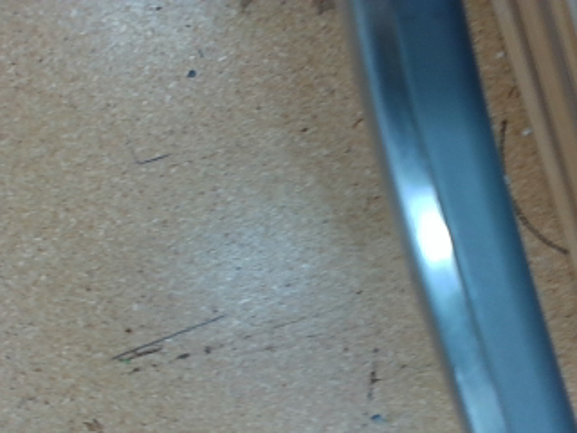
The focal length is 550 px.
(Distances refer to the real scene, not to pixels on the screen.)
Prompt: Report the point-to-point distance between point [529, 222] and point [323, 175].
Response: 10.7 centimeters

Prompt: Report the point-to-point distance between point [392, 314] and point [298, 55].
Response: 13.8 centimeters

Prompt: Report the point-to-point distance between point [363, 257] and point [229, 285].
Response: 6.9 centimeters

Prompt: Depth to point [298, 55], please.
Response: 26.7 centimeters

